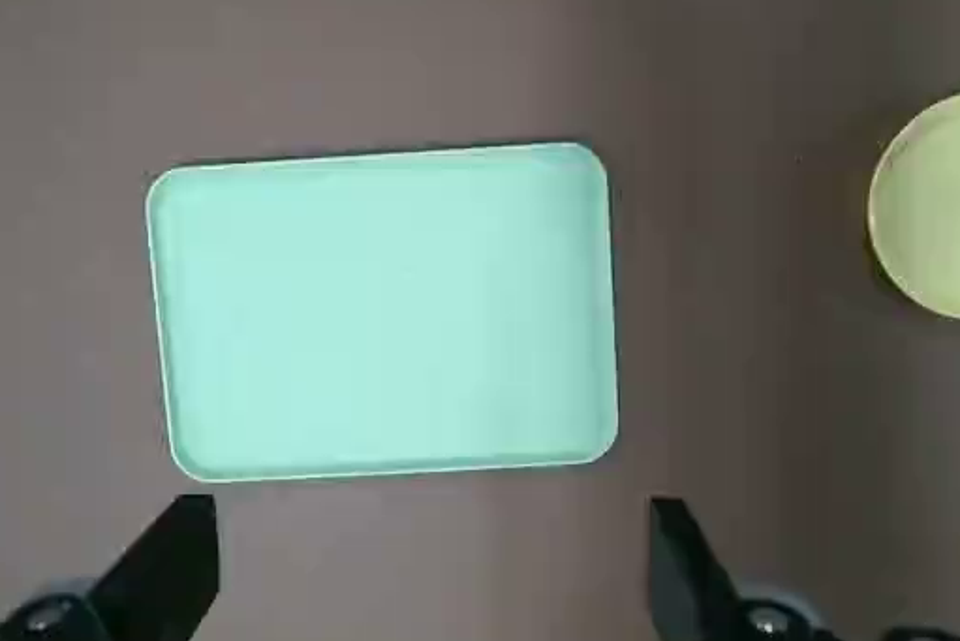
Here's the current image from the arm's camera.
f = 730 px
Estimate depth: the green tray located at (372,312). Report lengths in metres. About 0.62m.
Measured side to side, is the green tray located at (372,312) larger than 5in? Yes.
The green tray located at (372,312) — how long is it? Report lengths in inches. About 15in.
